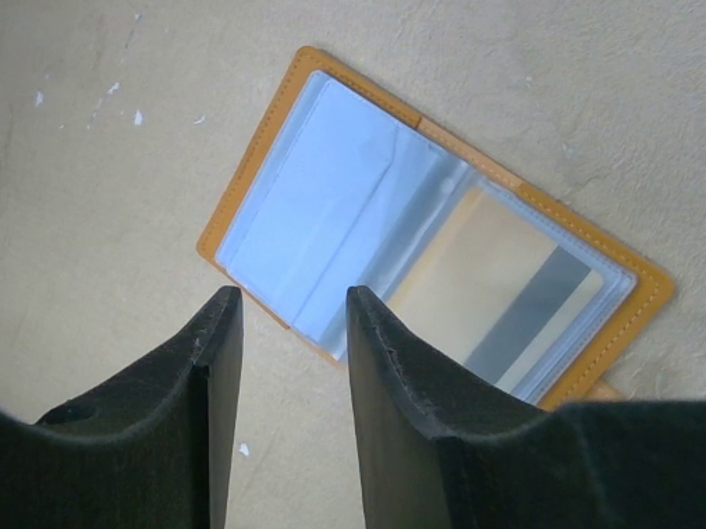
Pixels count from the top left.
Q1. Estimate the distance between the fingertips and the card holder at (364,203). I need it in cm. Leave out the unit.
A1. 9

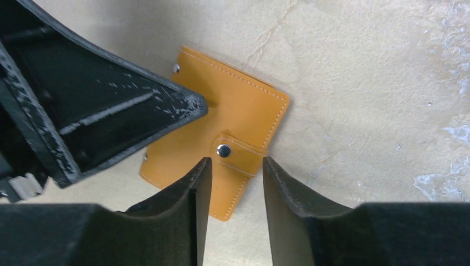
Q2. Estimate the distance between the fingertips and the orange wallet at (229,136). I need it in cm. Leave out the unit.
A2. 3

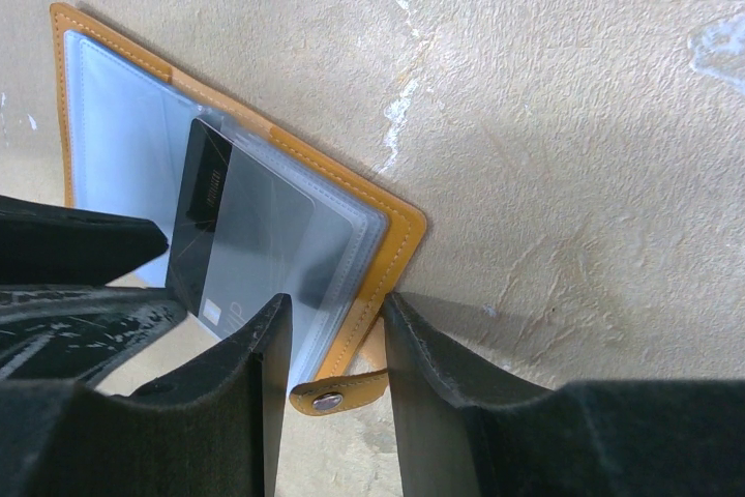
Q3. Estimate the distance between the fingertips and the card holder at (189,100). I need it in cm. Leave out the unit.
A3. 9

